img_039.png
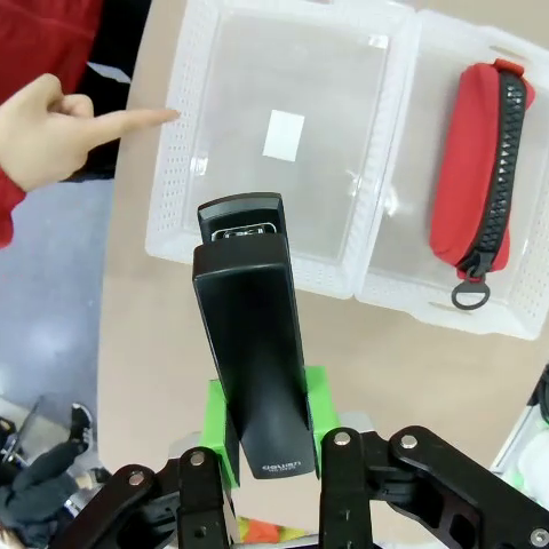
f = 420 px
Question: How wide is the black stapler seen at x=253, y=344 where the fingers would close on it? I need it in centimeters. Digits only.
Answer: 2.5

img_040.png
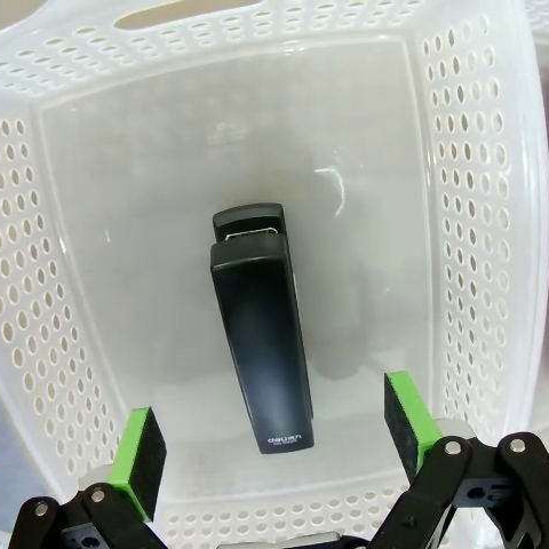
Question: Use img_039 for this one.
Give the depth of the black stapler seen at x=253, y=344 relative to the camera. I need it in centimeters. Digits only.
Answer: 11.8

